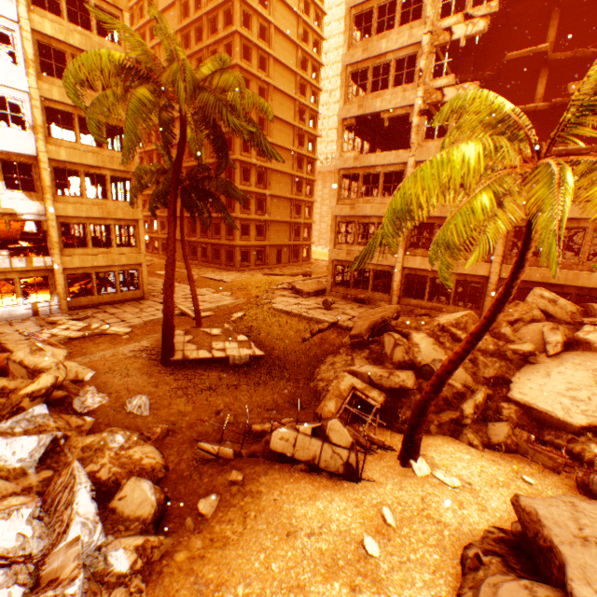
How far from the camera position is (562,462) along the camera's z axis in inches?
286

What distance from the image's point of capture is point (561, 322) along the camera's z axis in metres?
12.8

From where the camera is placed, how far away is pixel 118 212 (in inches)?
764

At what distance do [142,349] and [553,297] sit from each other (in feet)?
58.6

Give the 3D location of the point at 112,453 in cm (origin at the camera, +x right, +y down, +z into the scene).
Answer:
(-396, 331, 636)

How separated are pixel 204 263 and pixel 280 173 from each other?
1530 centimetres

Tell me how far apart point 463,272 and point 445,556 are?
14.5 m

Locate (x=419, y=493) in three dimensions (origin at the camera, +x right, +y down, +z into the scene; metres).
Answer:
(2.41, 3.90, 5.95)

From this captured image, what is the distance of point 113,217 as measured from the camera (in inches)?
756

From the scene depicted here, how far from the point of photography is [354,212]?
778 inches

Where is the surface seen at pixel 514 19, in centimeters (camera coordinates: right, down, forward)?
(1350, -1746, 1866)

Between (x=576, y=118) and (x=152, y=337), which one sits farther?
(x=152, y=337)

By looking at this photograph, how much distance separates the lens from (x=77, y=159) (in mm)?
17250

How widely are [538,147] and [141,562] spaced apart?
1012cm

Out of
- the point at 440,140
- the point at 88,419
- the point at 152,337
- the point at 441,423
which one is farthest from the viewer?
the point at 440,140

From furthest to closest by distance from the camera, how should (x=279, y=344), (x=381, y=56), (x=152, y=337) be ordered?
1. (x=381, y=56)
2. (x=152, y=337)
3. (x=279, y=344)

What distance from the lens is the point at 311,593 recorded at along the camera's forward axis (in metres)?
3.96

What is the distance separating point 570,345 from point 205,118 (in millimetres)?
15954

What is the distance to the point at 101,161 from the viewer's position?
59.6 ft

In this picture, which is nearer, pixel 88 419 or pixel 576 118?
pixel 576 118

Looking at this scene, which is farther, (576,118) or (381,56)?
(381,56)

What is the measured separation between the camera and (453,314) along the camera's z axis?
14.5 m

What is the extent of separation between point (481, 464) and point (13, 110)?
1164 inches
